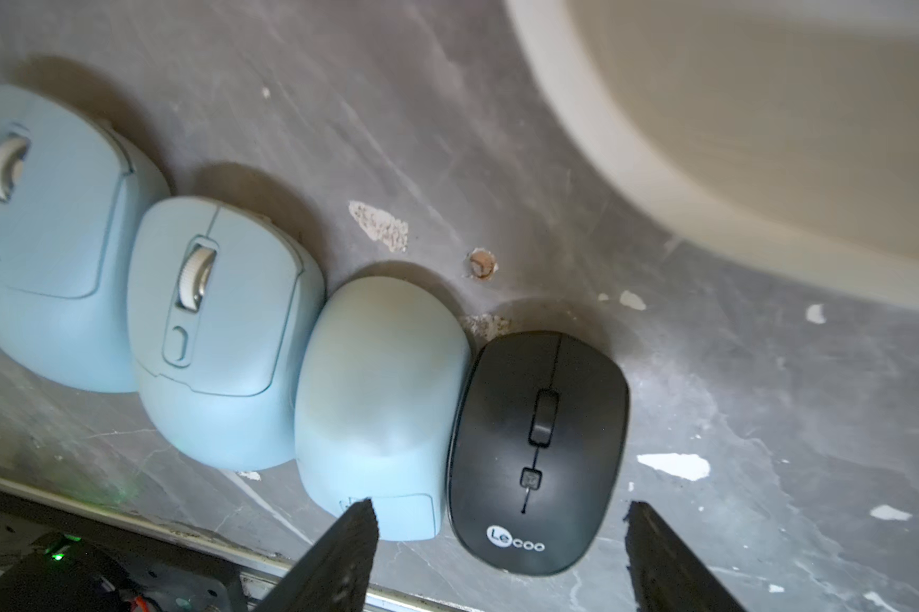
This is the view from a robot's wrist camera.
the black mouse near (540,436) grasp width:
2.1 inches
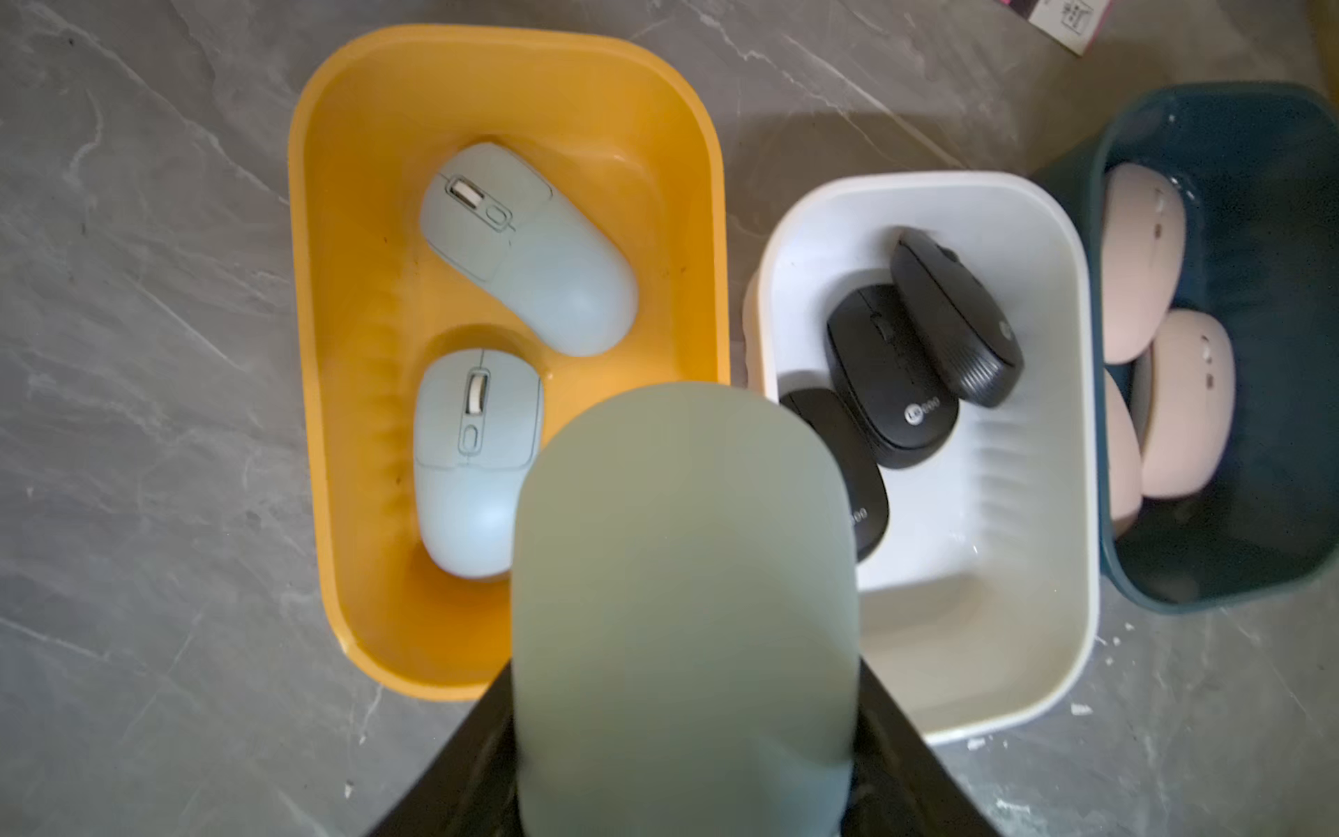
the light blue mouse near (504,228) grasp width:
2.1 inches
